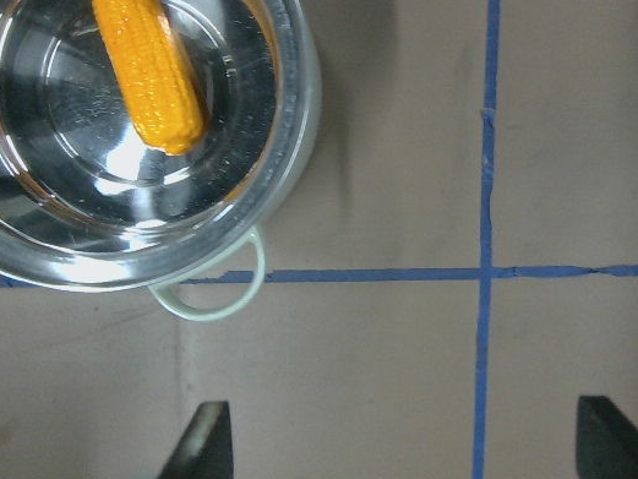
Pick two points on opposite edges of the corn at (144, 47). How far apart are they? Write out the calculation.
Actual span ≈ 4.2 cm
Edges: (111, 59), (176, 37)
Apparent span = √((176 - 111)² + (59 - 37)²) = 69 px
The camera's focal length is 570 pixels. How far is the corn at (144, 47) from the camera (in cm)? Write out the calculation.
Distance = focal length × actual span / apparent span = 570 × 4.2 / 69 = 34.7 cm
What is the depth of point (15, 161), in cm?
36.8
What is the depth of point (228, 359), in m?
0.460
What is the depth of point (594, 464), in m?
0.134
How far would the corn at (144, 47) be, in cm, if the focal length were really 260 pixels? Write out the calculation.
Distance = focal length × actual span / apparent span = 260 × 4.2 / 69 = 15.8 cm
